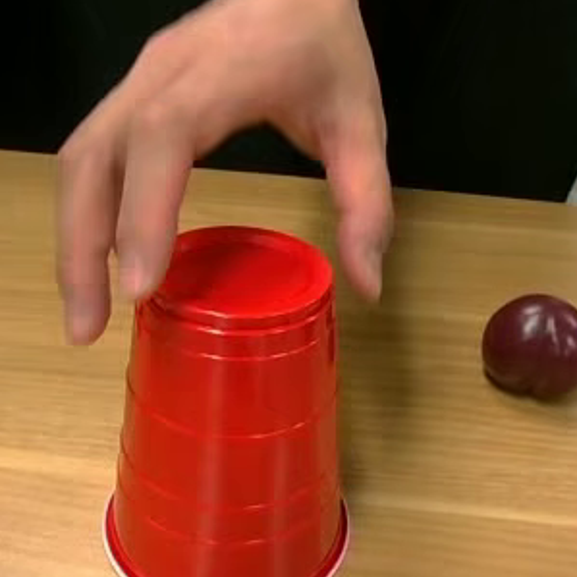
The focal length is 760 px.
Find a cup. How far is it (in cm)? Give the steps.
Pixel: (226, 522)
Edge pixels: (124, 423), (334, 423)
Span in pixels = 334 − 124 = 210 px
Actual span ≈ 7.0 cm
Distance = focal length × actual span / span in pixels = 760 × 7.0 / 210 = 25.3 cm
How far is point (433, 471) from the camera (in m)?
0.331
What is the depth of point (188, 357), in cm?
22.4
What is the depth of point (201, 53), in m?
0.233
